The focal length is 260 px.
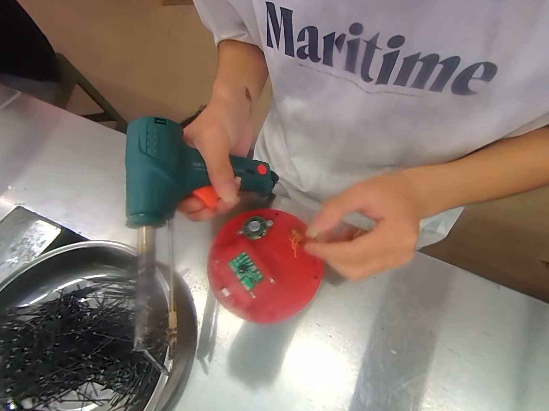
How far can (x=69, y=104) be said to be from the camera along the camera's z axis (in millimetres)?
903

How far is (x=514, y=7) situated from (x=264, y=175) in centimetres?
22.1

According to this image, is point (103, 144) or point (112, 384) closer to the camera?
point (112, 384)

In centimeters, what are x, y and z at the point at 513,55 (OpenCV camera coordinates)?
(16.4, -10.3, 17.6)

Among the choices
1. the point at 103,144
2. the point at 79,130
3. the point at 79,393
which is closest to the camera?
the point at 79,393

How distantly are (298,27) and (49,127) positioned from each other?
153.5cm

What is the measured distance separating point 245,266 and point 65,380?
7.13 inches

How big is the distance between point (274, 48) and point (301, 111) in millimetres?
82

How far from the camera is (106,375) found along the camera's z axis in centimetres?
22.1

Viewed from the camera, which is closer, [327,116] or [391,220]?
[391,220]

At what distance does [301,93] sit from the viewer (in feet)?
1.00

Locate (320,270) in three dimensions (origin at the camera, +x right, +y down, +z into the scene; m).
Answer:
(0.050, 0.070, 0.276)

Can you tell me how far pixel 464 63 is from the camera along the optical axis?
193mm

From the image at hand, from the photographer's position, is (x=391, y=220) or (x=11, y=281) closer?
(x=391, y=220)

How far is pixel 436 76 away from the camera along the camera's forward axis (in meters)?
0.21

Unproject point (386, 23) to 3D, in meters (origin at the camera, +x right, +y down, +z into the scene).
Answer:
(0.082, -0.134, 0.188)

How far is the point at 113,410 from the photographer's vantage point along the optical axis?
0.23 metres

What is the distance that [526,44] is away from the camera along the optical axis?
16.7 centimetres

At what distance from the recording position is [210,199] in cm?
23.6

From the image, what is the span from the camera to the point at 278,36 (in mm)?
255

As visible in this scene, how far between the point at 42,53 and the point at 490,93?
1147mm

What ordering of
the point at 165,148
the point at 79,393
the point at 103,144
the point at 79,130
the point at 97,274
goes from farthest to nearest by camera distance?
the point at 103,144
the point at 79,130
the point at 97,274
the point at 79,393
the point at 165,148

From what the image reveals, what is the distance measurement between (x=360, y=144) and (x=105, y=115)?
1.26m
